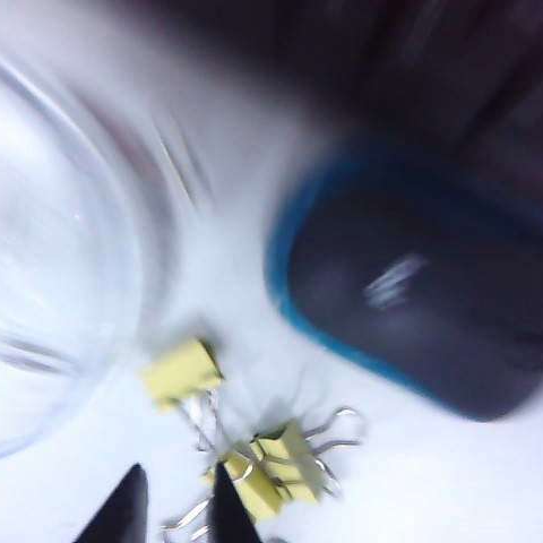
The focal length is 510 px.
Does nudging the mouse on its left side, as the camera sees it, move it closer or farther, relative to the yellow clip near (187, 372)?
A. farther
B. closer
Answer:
A. farther
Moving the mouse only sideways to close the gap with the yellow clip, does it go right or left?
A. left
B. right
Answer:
A. left
